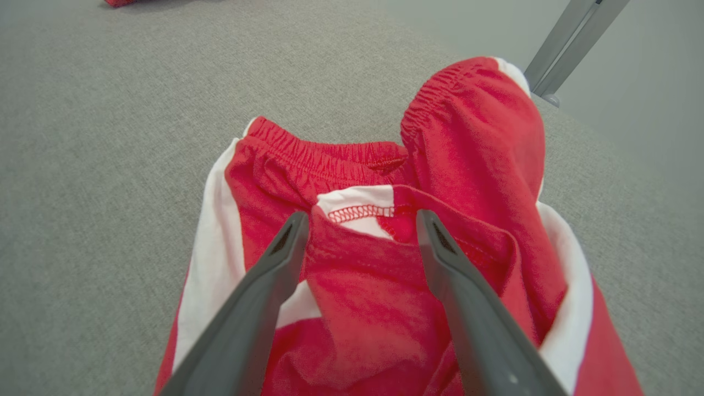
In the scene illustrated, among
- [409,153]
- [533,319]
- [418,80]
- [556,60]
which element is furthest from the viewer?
[556,60]

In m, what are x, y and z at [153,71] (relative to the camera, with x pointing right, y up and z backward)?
(-0.165, 0.105, -0.220)

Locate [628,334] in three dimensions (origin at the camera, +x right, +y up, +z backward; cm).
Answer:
(15.4, -7.6, -14.3)

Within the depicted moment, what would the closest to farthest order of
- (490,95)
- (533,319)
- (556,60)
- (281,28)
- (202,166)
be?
1. (533,319)
2. (490,95)
3. (202,166)
4. (281,28)
5. (556,60)

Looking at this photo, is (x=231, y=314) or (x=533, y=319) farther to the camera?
(x=533, y=319)

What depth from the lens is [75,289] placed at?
0.443 ft

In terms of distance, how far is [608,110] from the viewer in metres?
0.486

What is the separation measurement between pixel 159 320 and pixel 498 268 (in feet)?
0.513

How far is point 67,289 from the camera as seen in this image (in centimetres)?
13.5

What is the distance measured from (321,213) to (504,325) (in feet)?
0.252

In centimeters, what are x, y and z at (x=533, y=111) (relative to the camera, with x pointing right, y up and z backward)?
(8.5, 4.0, -12.4)

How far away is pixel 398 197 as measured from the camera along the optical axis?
12.3cm

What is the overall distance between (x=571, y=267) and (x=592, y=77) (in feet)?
1.844

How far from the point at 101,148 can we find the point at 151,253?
3.69 inches

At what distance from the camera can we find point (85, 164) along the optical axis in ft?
0.561

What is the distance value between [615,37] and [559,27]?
8.8cm

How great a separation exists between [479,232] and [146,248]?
0.553ft

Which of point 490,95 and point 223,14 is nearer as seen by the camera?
point 490,95

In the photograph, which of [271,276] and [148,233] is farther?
[148,233]

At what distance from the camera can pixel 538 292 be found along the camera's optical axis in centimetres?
10.1

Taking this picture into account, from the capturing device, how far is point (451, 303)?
75 millimetres

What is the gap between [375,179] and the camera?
16.3 centimetres

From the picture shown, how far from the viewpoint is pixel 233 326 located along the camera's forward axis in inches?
2.41
